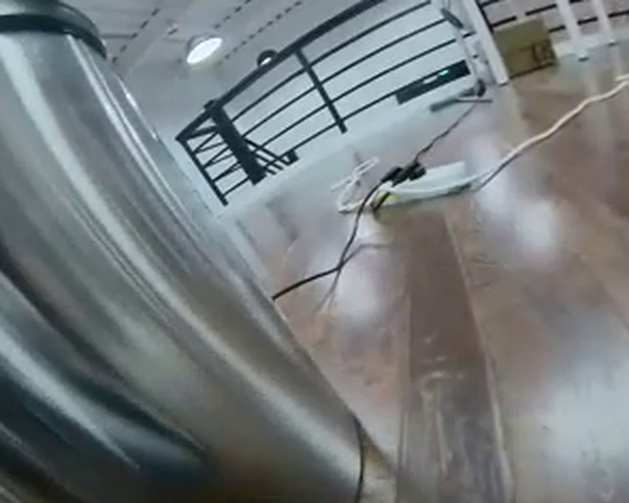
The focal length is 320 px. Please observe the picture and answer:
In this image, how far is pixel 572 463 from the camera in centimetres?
11.9

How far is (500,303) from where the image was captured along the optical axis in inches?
10.18

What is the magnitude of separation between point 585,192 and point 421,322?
27.6cm

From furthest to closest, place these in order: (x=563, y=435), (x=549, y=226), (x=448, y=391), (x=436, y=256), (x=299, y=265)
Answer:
(x=299, y=265)
(x=436, y=256)
(x=549, y=226)
(x=448, y=391)
(x=563, y=435)

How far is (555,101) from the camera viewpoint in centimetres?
80.7

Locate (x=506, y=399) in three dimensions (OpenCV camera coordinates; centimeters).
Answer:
(12.8, 9.0, 17.7)

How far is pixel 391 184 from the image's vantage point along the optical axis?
603mm

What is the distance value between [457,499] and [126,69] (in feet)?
19.95

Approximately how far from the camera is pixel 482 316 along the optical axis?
0.844 ft

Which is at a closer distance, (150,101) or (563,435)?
(563,435)

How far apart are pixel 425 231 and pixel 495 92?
4.734ft

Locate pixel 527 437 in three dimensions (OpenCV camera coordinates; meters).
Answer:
(0.129, 0.101, 0.147)

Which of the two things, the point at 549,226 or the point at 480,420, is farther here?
the point at 549,226

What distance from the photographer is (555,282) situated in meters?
0.24

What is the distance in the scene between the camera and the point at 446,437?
0.576 feet

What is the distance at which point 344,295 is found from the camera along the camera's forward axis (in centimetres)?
42.2

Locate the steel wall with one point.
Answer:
(41, 312)

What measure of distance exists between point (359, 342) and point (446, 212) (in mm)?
275
